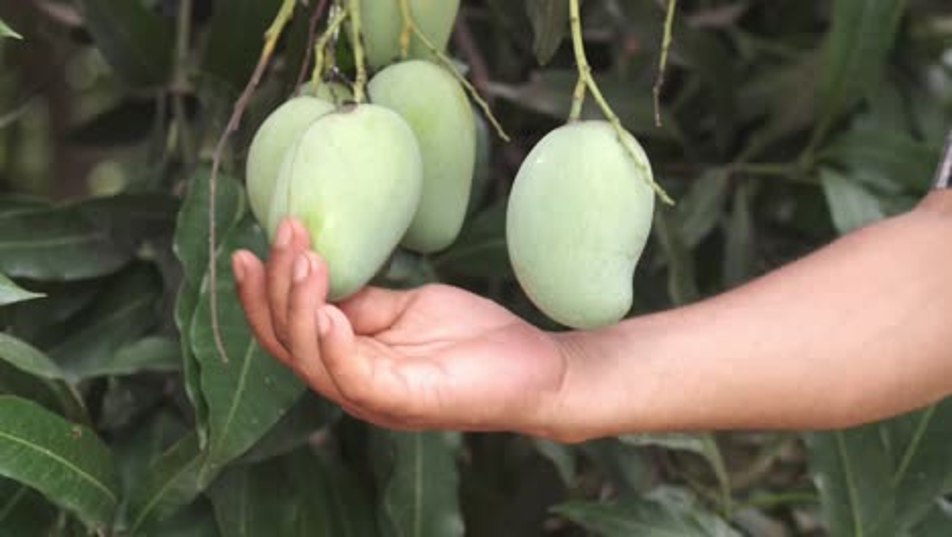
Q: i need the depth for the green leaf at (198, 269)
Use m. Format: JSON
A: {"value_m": 1.304}
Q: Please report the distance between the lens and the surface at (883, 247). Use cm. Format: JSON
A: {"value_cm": 116.7}
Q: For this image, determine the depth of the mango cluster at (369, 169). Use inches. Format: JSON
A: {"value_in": 39.4}
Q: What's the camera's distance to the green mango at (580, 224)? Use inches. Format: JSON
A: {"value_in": 40.0}
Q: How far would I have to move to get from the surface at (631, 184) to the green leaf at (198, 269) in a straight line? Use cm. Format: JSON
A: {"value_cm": 37.4}
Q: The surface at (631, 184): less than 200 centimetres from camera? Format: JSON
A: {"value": true}
